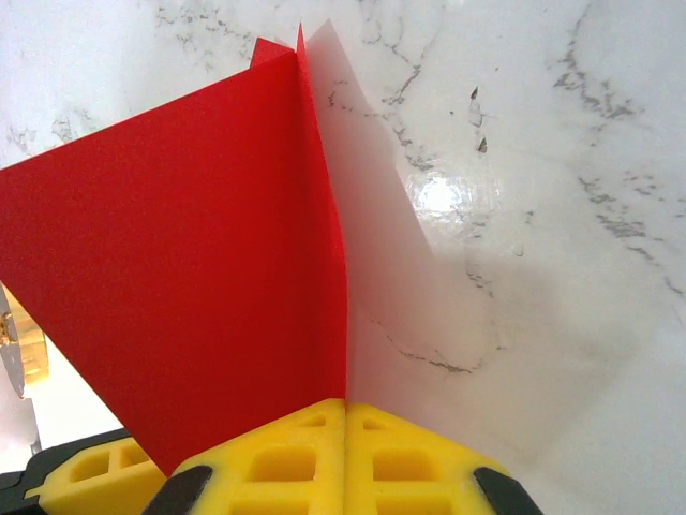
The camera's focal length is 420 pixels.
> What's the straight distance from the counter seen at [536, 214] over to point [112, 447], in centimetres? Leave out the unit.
13.7
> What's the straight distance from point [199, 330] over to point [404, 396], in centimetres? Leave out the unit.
5.4
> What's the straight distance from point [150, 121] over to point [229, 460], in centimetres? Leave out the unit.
7.0
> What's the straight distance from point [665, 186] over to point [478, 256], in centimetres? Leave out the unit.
3.3
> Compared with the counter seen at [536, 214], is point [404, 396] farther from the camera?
yep
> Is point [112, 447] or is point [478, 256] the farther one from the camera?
point [112, 447]
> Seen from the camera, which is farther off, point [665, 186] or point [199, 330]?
point [199, 330]
